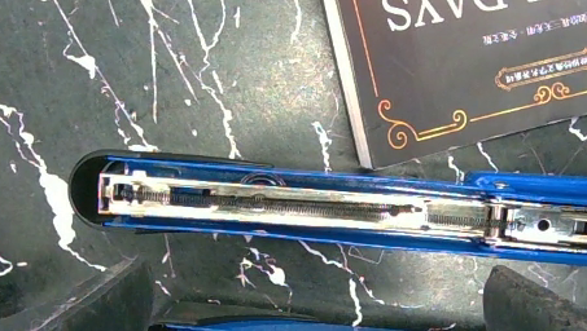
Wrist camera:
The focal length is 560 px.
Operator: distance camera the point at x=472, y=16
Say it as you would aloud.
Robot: Eight inches
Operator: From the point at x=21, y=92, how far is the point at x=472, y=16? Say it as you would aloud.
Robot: Six inches
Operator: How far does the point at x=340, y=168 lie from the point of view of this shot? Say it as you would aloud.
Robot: Eight inches
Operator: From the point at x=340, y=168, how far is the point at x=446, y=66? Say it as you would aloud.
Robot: Two inches
